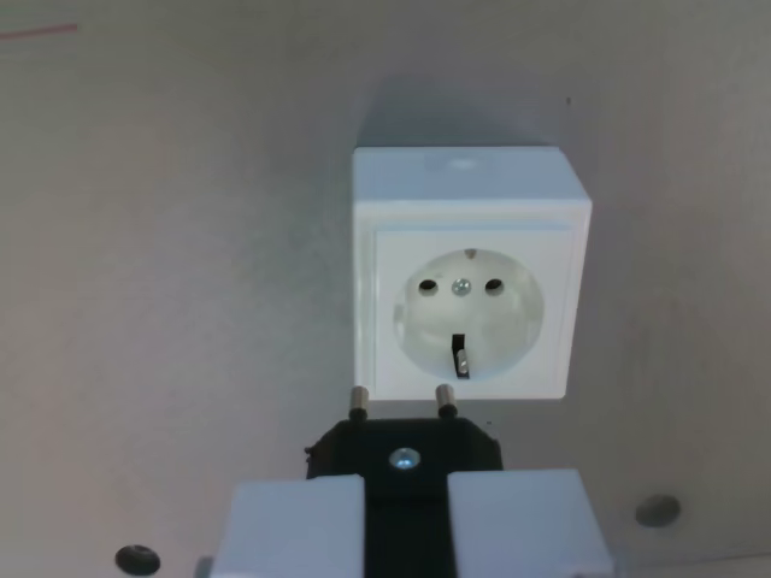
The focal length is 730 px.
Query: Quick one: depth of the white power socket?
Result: 8 in
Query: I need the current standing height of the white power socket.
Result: 2 in
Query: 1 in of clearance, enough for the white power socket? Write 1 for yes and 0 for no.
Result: 0
